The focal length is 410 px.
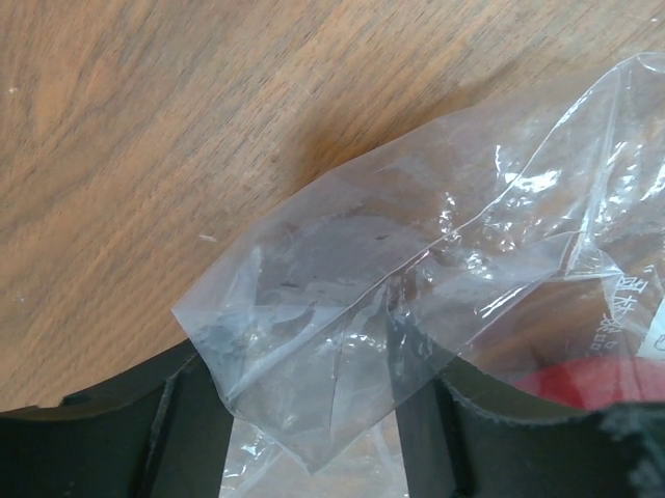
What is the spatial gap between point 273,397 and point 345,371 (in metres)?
0.02

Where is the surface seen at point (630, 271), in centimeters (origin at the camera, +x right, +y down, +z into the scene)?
(9.3, 0.6, 12.9)

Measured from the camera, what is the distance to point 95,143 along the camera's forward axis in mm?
137

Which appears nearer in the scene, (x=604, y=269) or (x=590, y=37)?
(x=590, y=37)

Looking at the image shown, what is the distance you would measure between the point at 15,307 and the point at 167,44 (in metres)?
0.14

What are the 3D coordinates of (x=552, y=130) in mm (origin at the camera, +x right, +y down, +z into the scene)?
(60, -35, 114)

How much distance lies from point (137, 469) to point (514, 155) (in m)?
0.12

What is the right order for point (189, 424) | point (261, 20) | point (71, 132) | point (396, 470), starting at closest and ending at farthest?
point (189, 424)
point (261, 20)
point (71, 132)
point (396, 470)

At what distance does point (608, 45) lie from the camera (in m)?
0.11

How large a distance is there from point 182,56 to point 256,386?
101 millimetres

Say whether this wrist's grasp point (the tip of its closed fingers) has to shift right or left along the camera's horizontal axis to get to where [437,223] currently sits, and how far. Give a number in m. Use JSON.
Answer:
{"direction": "right", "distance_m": 0.039}

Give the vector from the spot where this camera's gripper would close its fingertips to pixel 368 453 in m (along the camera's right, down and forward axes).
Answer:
(0.021, 0.067, 0.033)

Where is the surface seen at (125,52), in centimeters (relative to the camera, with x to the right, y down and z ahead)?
(-6.6, -6.2, 12.3)

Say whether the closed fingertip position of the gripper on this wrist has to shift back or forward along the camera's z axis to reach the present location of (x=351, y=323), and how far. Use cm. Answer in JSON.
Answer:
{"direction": "back", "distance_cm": 2.9}

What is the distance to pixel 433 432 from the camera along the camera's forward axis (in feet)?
0.27

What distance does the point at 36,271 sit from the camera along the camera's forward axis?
163mm

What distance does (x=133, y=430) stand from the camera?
0.06 metres

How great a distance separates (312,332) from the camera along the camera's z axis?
0.12m

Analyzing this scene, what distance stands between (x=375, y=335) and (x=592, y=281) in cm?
7.5

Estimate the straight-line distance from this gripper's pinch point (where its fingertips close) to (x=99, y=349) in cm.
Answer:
10.3

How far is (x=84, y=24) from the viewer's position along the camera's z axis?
0.12 m

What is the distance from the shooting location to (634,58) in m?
0.11

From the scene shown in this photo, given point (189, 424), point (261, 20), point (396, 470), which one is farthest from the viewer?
point (396, 470)

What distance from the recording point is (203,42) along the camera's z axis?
11.9cm

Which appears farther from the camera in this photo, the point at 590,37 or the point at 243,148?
the point at 243,148

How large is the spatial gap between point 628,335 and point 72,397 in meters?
0.16

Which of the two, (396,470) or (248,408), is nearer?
(248,408)
